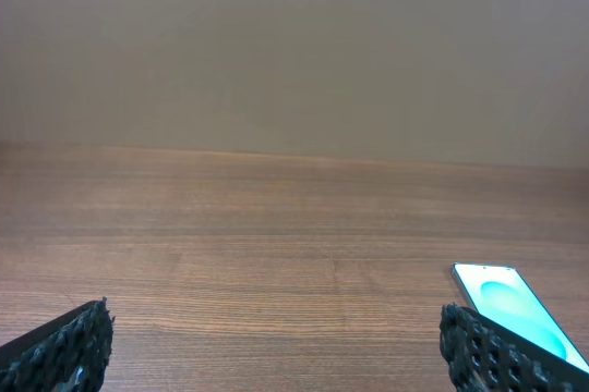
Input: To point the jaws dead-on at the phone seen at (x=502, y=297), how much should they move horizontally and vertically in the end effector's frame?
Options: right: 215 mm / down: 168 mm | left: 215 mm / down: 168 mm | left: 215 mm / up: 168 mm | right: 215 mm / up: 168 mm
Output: right: 215 mm / down: 168 mm
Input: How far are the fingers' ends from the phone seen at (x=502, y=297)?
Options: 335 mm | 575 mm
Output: 335 mm
